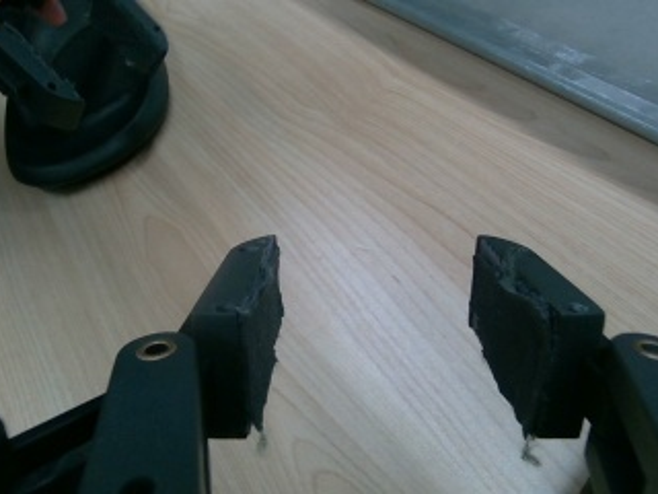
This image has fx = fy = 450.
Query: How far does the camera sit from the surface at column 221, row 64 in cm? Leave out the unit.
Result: 35.2
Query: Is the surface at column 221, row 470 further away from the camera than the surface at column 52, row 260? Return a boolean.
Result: false
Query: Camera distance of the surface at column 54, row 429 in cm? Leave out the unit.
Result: 6.6
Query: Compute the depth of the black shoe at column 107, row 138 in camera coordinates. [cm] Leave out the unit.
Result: 28.4
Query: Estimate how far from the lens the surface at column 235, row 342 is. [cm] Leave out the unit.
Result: 7.3
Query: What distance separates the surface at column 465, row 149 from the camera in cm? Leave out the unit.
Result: 26.3
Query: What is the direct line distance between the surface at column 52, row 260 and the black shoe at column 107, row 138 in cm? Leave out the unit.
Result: 8.2
